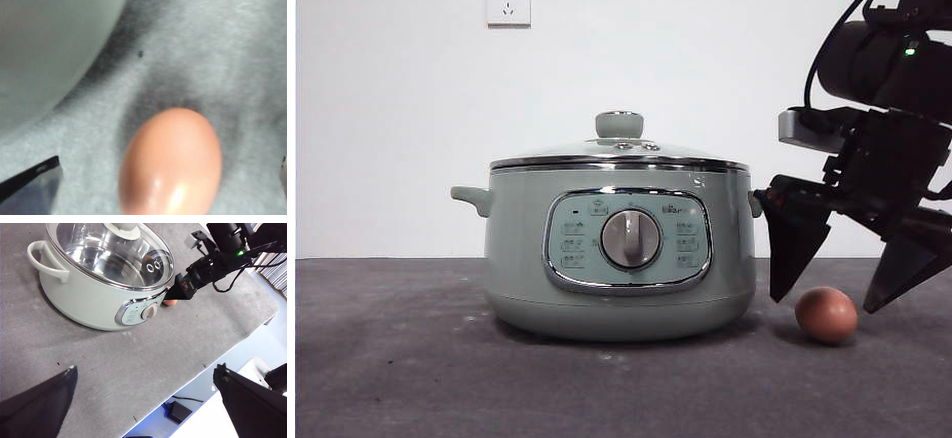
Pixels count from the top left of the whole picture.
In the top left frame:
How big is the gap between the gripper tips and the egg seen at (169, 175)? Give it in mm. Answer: 9 millimeters
